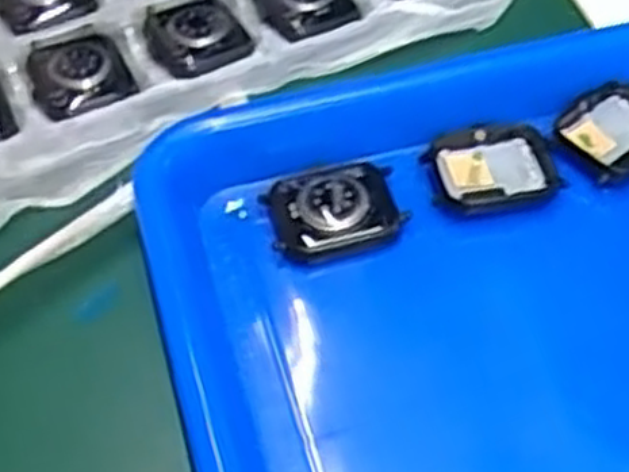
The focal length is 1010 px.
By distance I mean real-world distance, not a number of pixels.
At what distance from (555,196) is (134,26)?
0.607 ft

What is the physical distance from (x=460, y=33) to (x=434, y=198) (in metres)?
0.092

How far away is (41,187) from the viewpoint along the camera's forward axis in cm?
37.4

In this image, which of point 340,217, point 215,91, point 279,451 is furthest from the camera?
point 215,91

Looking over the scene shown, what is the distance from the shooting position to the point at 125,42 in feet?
1.364

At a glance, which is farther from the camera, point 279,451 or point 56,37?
point 56,37

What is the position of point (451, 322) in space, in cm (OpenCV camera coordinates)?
(4.7, 2.9, 34.3)

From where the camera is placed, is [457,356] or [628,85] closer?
[457,356]

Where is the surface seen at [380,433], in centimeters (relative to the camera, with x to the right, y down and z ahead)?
(2.1, 6.3, 32.1)

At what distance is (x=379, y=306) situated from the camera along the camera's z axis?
34.6 cm

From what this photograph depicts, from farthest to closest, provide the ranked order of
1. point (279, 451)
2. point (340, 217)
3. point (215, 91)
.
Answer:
point (215, 91)
point (340, 217)
point (279, 451)

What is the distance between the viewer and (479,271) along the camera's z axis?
356mm

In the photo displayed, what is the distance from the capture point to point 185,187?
36.4 centimetres

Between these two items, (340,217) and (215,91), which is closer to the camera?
(340,217)

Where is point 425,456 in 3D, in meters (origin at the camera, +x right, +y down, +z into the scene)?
(0.035, 0.069, 0.316)

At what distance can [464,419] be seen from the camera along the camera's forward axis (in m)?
0.323

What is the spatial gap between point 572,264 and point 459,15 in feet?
0.415

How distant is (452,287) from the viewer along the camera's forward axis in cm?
35.1

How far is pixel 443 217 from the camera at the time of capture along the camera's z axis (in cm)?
36.3

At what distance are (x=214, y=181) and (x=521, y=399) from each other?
13.3 centimetres

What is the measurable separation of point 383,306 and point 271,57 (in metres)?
0.120

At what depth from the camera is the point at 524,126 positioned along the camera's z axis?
0.379 metres

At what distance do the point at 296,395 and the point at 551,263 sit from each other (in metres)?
0.101
